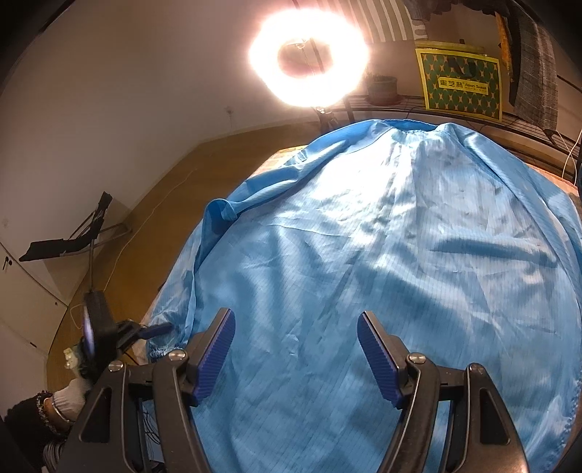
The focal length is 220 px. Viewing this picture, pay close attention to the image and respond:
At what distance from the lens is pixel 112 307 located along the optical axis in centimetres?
109.0

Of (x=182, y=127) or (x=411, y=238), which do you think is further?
(x=182, y=127)

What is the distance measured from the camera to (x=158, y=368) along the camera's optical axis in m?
0.065

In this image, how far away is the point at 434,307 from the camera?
191mm

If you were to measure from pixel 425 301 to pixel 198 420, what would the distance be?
12.04 inches

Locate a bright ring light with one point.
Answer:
(309, 62)

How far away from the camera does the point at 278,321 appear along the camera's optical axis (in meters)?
0.260

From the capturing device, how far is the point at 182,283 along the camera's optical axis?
346mm

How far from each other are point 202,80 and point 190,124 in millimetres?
628

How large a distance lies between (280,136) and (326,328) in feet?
5.252

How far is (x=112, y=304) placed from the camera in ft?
3.626

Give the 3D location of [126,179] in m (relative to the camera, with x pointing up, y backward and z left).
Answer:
(0.773, -1.809, 1.806)

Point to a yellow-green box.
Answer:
[459, 85]

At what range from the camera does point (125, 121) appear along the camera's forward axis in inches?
60.09

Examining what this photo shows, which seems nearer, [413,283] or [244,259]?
[413,283]

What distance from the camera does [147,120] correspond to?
171.0 centimetres

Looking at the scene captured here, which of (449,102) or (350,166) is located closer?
(350,166)

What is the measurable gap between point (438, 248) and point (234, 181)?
1287 millimetres

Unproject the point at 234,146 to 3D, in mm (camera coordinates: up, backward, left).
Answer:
(942, -1782, 535)
